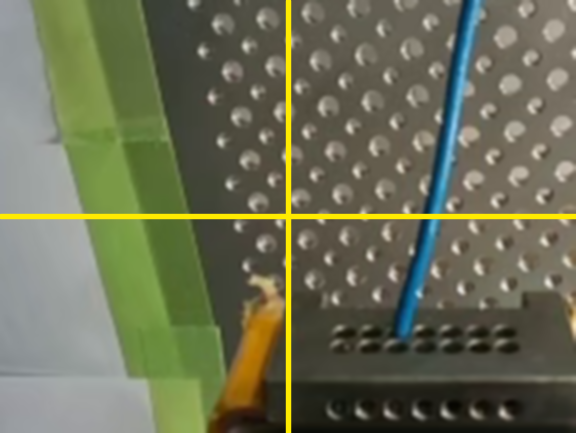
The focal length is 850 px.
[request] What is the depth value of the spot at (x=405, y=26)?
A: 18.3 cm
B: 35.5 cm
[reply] B
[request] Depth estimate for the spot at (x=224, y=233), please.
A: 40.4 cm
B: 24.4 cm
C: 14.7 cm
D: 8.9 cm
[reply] A
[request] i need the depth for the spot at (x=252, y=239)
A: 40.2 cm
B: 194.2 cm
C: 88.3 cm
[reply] A
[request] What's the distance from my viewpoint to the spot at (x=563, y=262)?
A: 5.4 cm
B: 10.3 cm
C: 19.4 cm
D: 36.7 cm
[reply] D
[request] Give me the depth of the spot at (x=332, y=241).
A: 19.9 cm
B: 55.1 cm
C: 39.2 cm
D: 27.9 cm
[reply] C
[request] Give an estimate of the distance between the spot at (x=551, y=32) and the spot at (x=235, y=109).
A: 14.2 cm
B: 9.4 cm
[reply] A
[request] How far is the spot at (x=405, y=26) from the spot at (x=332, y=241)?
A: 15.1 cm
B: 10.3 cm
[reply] B
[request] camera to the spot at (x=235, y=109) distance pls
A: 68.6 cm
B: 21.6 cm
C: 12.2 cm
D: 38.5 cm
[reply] D
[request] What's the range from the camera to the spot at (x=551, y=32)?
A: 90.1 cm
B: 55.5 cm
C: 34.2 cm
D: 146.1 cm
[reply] C
